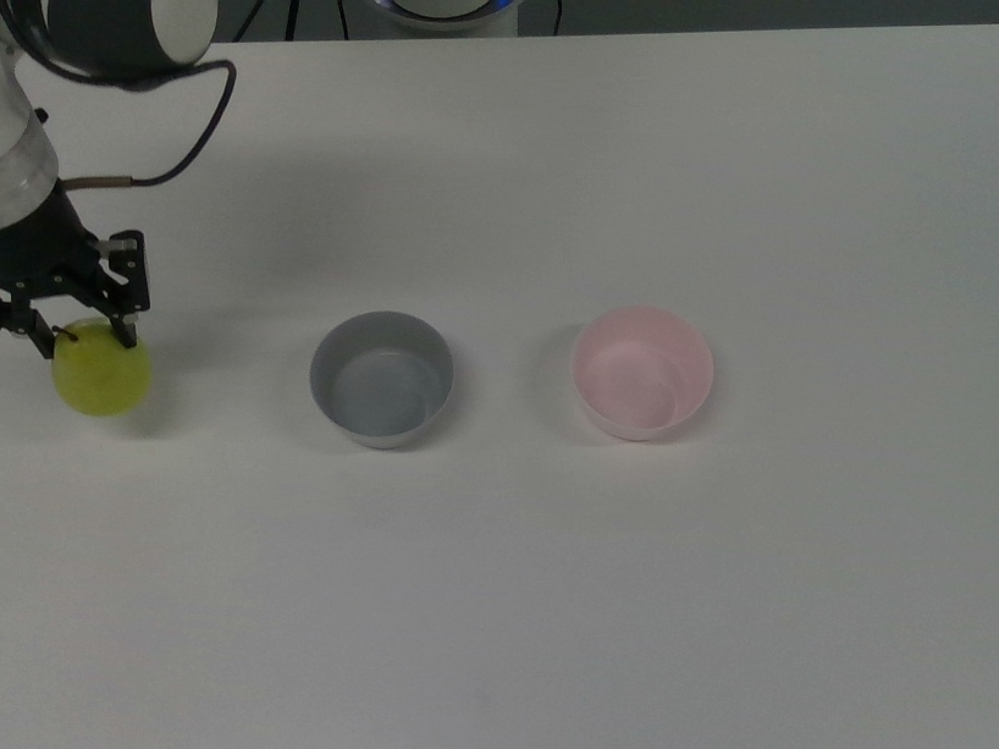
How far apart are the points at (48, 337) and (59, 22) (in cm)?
30.2
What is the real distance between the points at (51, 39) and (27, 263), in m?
0.155
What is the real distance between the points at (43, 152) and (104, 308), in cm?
15.3
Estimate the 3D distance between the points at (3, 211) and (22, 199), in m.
0.013
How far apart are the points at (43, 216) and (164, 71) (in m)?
0.138
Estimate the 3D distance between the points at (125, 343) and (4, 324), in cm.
8.3
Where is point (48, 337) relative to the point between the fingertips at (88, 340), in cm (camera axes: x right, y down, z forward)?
-2.6, -0.1, -1.0
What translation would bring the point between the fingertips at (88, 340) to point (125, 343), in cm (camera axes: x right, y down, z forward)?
3.0, 0.3, -0.7
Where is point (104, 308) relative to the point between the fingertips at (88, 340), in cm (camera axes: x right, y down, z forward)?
3.1, -1.8, -4.8
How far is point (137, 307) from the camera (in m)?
0.785
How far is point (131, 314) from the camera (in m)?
0.810
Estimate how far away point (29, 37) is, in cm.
60.4
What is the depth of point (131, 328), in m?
0.814
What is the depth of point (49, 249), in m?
0.696
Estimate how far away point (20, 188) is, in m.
0.642
